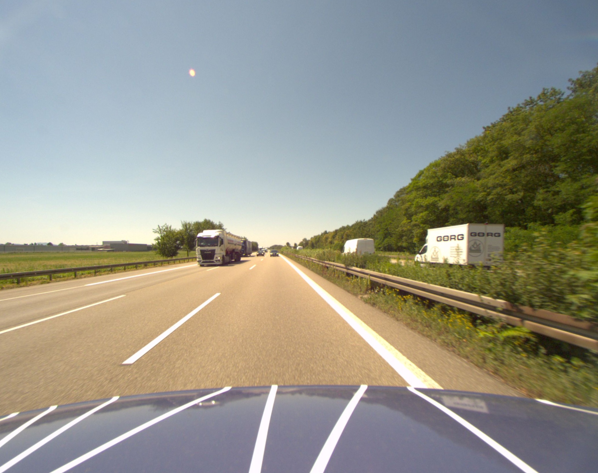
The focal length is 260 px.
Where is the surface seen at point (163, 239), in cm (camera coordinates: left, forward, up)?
(2400, 4430, -65)

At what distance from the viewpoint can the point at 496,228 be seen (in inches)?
602

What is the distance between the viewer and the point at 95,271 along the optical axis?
18377 mm

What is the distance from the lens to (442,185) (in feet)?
184

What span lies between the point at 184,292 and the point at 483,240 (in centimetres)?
1637

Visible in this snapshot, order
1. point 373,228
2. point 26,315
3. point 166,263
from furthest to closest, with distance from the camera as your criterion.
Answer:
1. point 373,228
2. point 166,263
3. point 26,315

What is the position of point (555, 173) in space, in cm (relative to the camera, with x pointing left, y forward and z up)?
(-2733, 3179, 662)

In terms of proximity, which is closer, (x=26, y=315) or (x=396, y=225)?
(x=26, y=315)

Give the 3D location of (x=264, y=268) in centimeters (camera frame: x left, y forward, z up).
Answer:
(299, 2193, -275)

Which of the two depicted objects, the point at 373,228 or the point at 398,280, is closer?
the point at 398,280

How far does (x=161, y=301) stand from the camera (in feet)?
27.8

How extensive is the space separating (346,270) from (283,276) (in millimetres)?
4919

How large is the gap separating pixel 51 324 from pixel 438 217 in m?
55.4

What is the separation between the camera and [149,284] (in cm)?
1311

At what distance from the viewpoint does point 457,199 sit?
4098 cm

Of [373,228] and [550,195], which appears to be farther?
[373,228]

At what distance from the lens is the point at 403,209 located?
207 feet

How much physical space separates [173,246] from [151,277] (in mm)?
31414

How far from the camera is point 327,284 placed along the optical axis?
11851 mm

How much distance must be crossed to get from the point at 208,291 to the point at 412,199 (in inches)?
2068

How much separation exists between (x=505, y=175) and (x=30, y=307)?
4944cm

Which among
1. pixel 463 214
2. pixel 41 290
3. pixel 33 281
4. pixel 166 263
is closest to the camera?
pixel 41 290

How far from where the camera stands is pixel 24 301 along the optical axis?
28.5 ft
